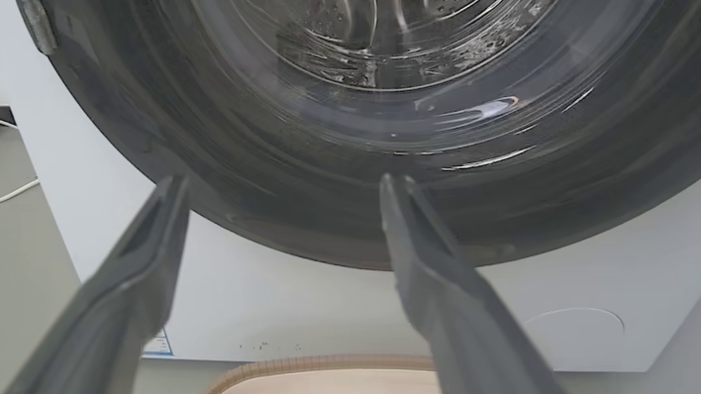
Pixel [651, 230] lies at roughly forty-four centimetres from the camera.
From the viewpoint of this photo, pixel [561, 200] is thirty-seven centimetres away.
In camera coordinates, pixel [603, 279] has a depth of forty-eight centimetres.
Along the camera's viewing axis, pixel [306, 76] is thirty-eight centimetres out.
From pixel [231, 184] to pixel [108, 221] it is fifteen centimetres.
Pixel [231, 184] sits thirty-six centimetres from the camera.
